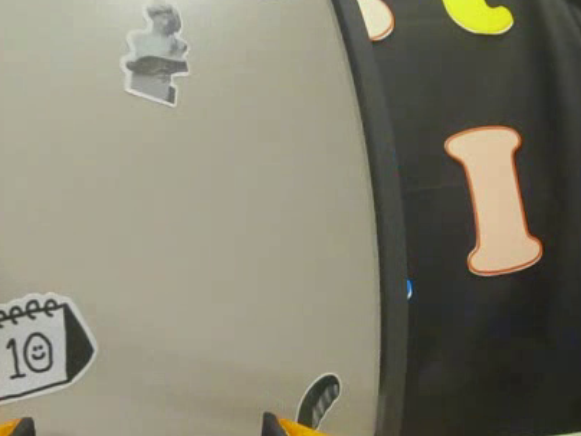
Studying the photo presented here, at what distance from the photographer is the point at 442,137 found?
0.80 m

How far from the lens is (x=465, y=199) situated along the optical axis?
0.78 meters

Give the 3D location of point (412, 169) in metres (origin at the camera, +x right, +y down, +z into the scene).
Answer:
(0.217, -0.095, 0.785)

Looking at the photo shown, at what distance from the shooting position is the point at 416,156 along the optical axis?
2.594 ft

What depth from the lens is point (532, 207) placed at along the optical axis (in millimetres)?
780

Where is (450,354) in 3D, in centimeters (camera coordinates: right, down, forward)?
(29.7, 25.8, 74.7)

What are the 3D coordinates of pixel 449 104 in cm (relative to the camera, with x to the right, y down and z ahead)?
(31.4, -23.6, 81.7)

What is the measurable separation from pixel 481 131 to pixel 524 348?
0.45m

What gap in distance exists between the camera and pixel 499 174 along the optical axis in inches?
31.11

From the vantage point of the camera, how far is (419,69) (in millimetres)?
834

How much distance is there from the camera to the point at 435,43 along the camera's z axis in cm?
85.2

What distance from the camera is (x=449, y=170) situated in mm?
789

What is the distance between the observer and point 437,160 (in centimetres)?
79.1
